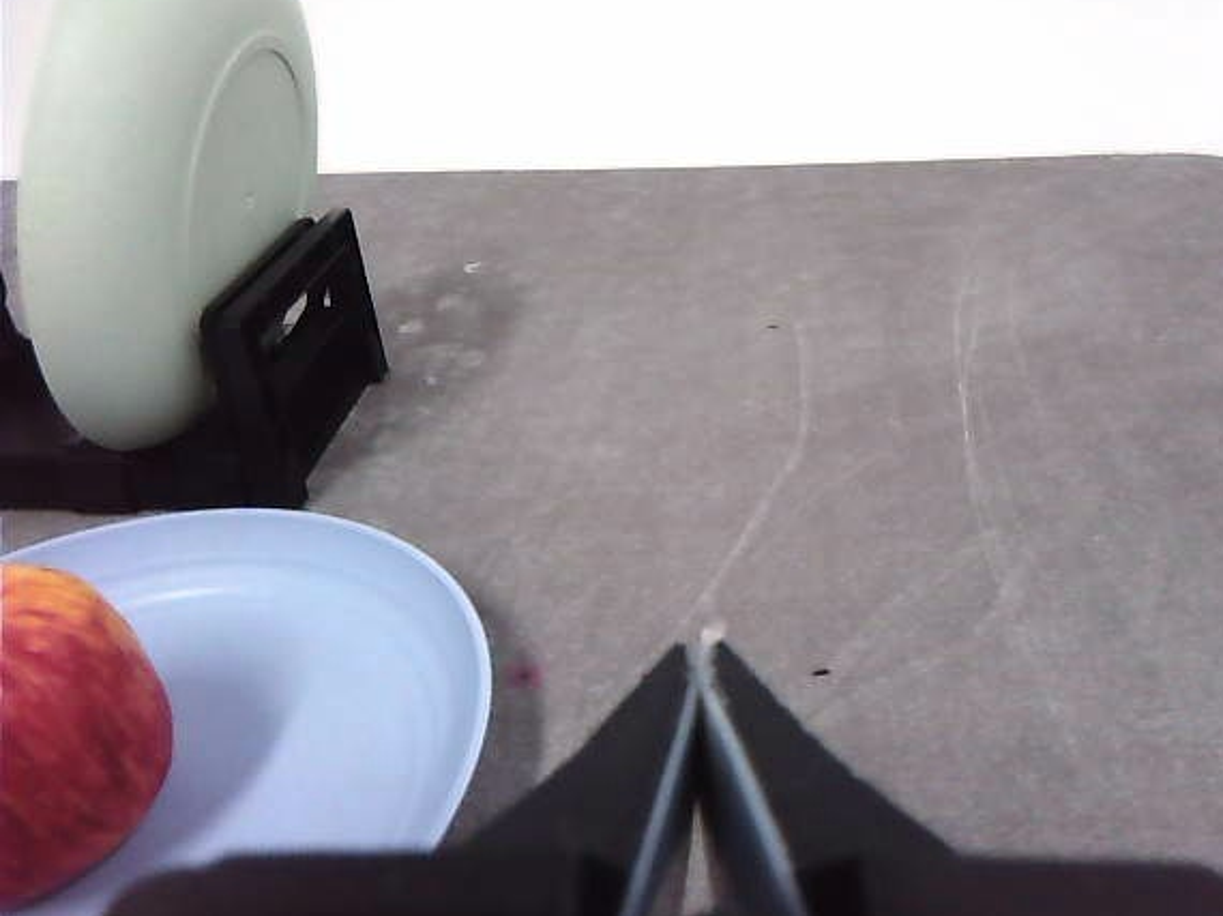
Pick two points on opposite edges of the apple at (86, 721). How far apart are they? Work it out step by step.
True size ≈ 6.5 cm
Edge pixels: (86, 582), (86, 869)
Size in the image = 869 − 582 = 287 px
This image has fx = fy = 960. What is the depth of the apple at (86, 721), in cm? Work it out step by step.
Depth = focal length × true size ÷ size in the image = 960 × 6.5 ÷ 287 = 21.7 cm
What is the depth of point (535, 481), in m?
0.375
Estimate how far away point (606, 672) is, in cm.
29.0
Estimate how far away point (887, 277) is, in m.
0.531
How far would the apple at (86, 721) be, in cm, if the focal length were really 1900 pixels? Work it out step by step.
Depth = focal length × true size ÷ size in the image = 1900 × 6.5 ÷ 287 = 43.0 cm
